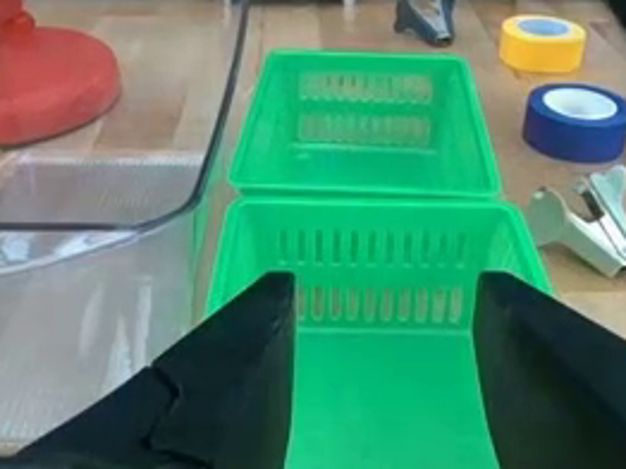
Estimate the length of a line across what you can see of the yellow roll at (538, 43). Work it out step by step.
Physical size ≈ 6.0 cm
Opposite edges: (503, 40), (584, 48)
Size in pixels = √((584 − 503)² + (48 − 40)²) = 81 px
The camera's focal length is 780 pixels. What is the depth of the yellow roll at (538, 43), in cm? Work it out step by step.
Depth = focal length × physical size ÷ size in pixels = 780 × 6.0 ÷ 81 = 57.8 cm
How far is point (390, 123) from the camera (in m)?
0.477
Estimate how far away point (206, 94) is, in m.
0.545
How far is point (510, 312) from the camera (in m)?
0.091
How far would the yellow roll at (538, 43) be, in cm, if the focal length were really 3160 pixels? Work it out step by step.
Depth = focal length × physical size ÷ size in pixels = 3160 × 6.0 ÷ 81 = 234.1 cm
